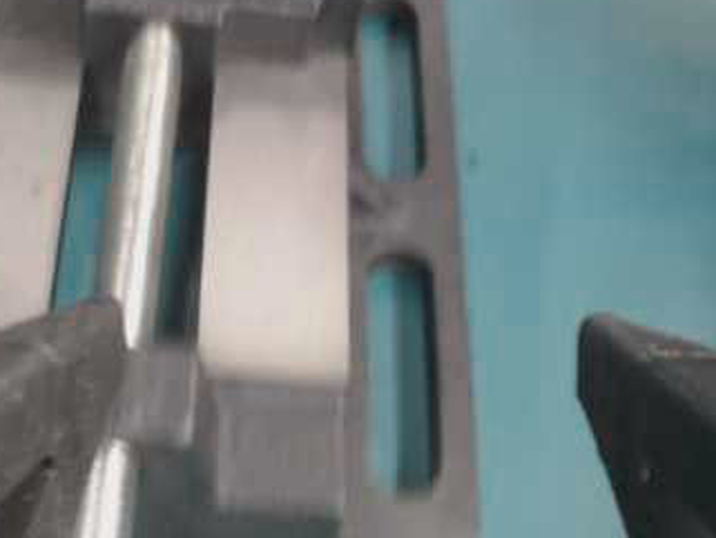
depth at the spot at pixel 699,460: 12.7 cm
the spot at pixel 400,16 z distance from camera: 40.5 cm
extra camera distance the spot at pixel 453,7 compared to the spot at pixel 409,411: 7.8 cm
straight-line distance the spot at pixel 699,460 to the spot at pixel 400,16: 29.2 cm
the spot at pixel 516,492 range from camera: 32.7 cm
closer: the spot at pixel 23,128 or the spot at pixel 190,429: the spot at pixel 190,429
